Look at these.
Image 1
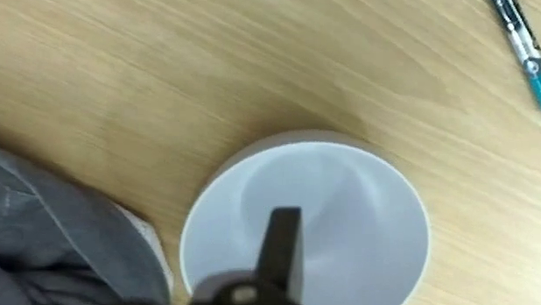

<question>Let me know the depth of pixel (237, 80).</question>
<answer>Roughly 45.1 centimetres</answer>
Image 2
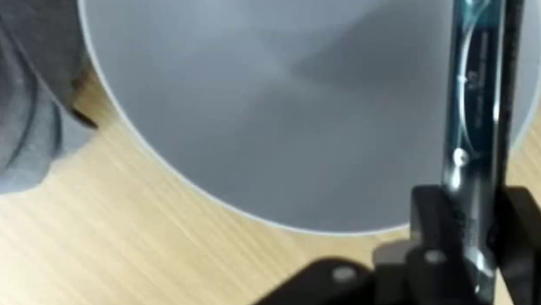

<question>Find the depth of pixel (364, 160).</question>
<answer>Roughly 29.2 centimetres</answer>
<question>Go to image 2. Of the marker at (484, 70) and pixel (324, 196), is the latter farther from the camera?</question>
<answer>Yes</answer>
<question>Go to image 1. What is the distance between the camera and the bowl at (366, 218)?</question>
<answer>Roughly 48.6 centimetres</answer>
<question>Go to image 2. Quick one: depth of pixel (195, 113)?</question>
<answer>Roughly 28.9 centimetres</answer>
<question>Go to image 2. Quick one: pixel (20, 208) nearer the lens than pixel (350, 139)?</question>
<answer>No</answer>
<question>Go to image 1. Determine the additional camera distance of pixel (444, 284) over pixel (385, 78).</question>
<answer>Roughly 8.5 centimetres</answer>
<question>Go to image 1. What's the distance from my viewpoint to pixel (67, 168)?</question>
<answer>Roughly 47.9 centimetres</answer>
